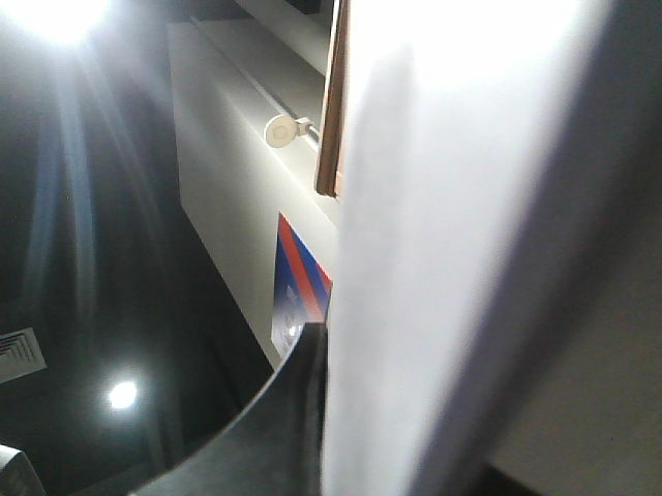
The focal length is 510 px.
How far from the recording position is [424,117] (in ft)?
0.205

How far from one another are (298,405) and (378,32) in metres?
0.059

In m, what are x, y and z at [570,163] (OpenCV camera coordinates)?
(0.025, -0.008, 0.055)

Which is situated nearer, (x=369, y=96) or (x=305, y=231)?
(x=369, y=96)

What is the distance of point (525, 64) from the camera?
47mm

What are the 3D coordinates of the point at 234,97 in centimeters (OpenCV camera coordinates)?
(-40.1, -55.5, 207.0)

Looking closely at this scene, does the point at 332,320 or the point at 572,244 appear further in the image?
the point at 332,320

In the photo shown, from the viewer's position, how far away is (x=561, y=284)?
0.078m

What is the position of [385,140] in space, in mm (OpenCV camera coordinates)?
(7, -13, 71)

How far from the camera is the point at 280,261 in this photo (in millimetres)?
1988

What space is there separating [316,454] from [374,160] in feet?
0.140

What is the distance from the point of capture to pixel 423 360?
6.4 cm

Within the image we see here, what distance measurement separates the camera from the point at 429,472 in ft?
0.223

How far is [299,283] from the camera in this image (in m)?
1.869

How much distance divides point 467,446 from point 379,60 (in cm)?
5.6

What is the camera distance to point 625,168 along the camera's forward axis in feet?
0.210

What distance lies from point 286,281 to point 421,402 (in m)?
1.958

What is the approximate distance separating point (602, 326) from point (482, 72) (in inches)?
6.53

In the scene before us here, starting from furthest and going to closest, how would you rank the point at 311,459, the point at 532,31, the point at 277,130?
the point at 277,130 → the point at 311,459 → the point at 532,31

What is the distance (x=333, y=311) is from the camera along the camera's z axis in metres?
0.091

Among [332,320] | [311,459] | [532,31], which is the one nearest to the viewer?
[532,31]

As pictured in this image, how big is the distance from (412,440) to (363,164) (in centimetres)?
3.9

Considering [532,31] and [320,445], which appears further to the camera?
[320,445]
